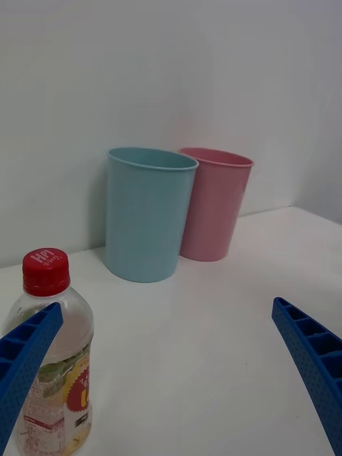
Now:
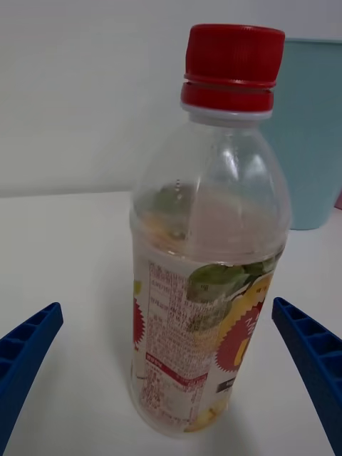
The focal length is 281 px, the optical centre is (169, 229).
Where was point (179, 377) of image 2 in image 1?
[45, 425]
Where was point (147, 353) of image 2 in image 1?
[24, 416]
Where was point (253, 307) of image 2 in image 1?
[81, 373]
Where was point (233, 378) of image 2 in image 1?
[85, 414]
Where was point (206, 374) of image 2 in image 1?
[63, 418]
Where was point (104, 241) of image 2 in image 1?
out of view
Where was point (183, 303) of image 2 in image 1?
[38, 384]
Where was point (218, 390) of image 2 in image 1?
[76, 425]
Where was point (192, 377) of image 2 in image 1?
[53, 422]
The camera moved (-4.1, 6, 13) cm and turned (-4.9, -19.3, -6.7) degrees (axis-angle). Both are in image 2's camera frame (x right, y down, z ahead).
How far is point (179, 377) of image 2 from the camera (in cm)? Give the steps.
In image 1: (45, 425)
Lens distortion: small
Corrected for the turn = (45, 425) rotated by (4.9, 19.3, 6.7) degrees = (133, 367)
Parallax in x = 133 - 179 = -46 px
Pixels from centre = 133 - 169 = -36 px
Depth = (focal length · move right - pixels from centre · move ahead) / parallax = (281 · (-4.1) - (-36) · 13) / (-46) = (-1152.1 - (-468)) / (-46) = -684.1 / (-46) = 14.9 cm
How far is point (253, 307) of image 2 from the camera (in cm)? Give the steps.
In image 1: (81, 373)
Lens distortion: small
Corrected for the turn = (81, 373) rotated by (4.9, 19.3, 6.7) degrees = (166, 332)
Parallax in x = 166 - 253 = -87 px
Pixels from centre = 166 - 169 = -3 px
Depth = (focal length · move right - pixels from centre · move ahead) / parallax = (281 · (-4.1) - (-3) · 13) / (-87) = (-1152.1 - (-39)) / (-87) = -1113.1 / (-87) = 12.8 cm
